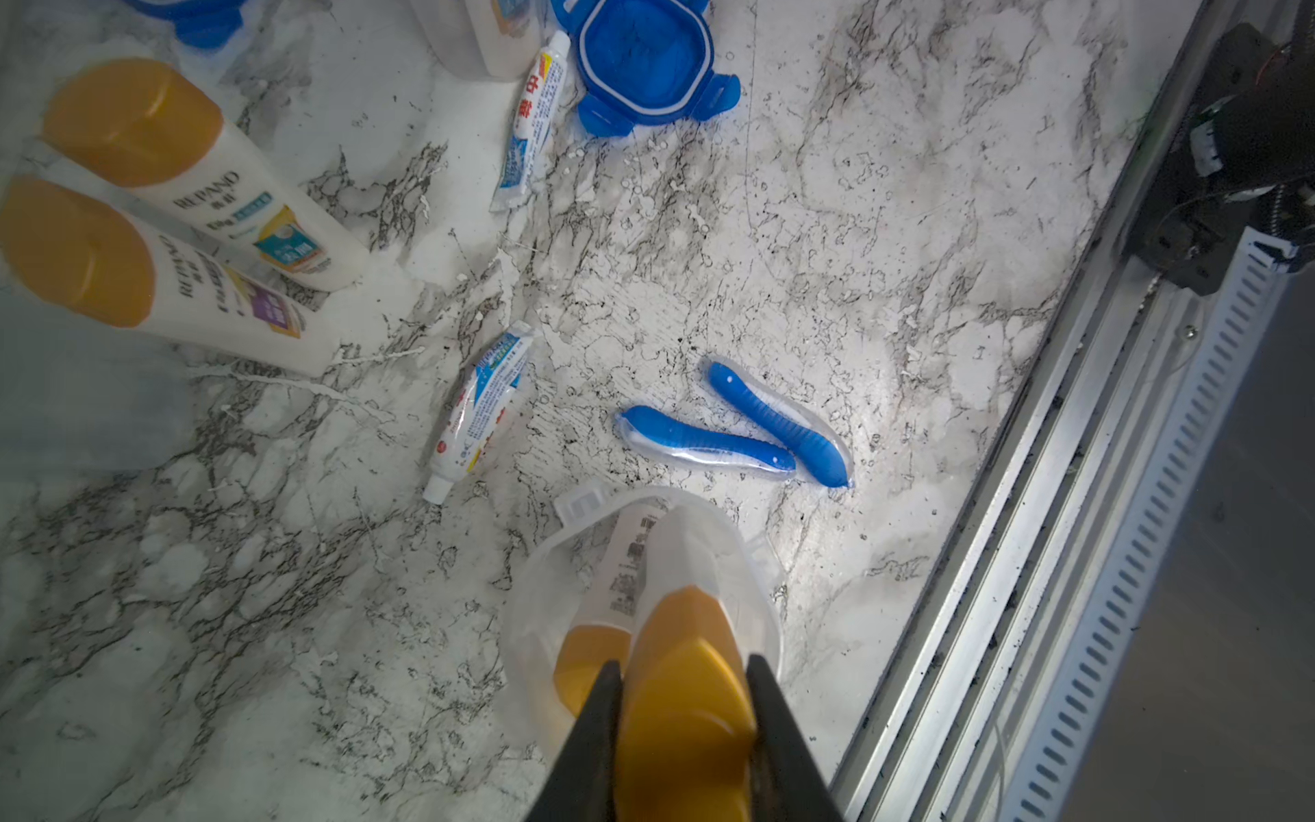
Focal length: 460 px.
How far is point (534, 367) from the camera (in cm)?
26.3
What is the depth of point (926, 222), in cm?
30.6
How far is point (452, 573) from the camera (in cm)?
24.8
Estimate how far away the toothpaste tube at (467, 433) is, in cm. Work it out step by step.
Actual size ≈ 10.2 cm
Opposite edges: (434, 503), (521, 322)
Size in pixels = sqrt((521 - 434)^2 + (503 - 322)^2) = 201 px
Distance = focal length * actual size / size in pixels = 460 * 10.2 / 201 = 23.3 cm
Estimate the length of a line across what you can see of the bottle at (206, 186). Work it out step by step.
Actual size ≈ 4.0 cm
Opposite edges: (186, 222), (239, 130)
Size in pixels = sqrt((239 - 186)^2 + (222 - 130)^2) = 106 px
